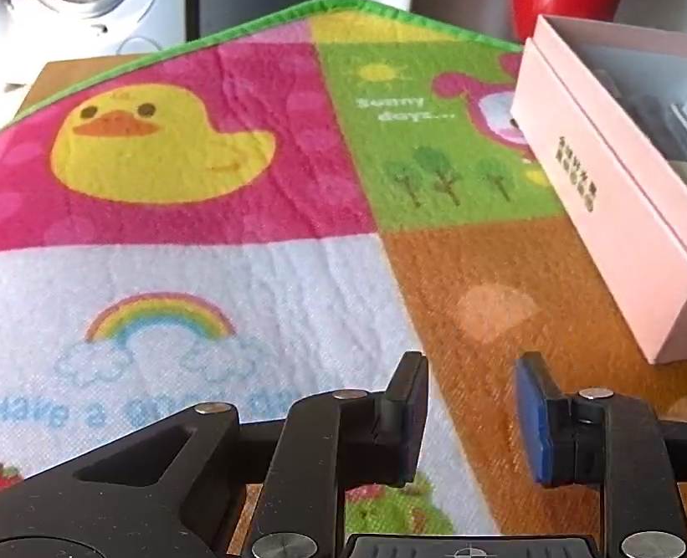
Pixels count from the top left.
### what is distance of pixel (79, 335) to the camera
220 mm

### Estimate depth: pixel (587, 403).
100 mm

### I'm wondering how far pixel (402, 69) is from pixel (204, 122).
142 mm

### From this vantage point, how far off is pixel (414, 84)?
386 mm

